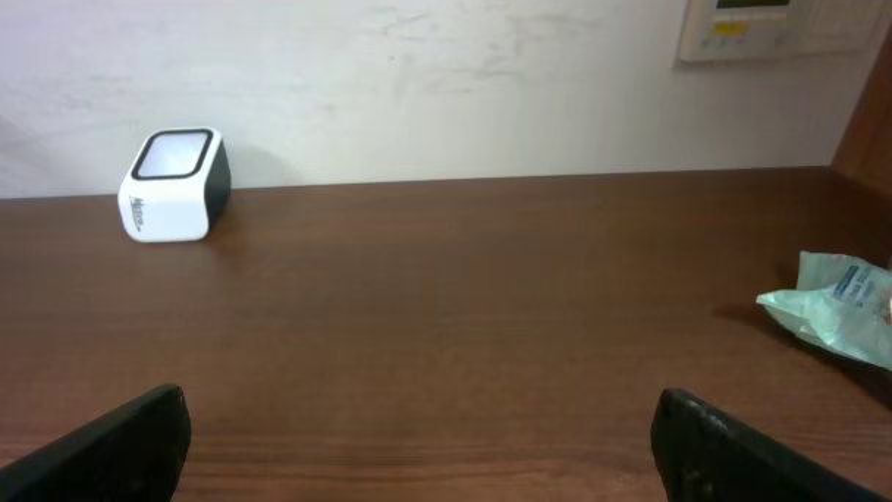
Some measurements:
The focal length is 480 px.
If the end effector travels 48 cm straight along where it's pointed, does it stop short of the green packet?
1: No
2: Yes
1
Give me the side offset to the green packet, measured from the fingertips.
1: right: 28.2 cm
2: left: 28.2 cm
1
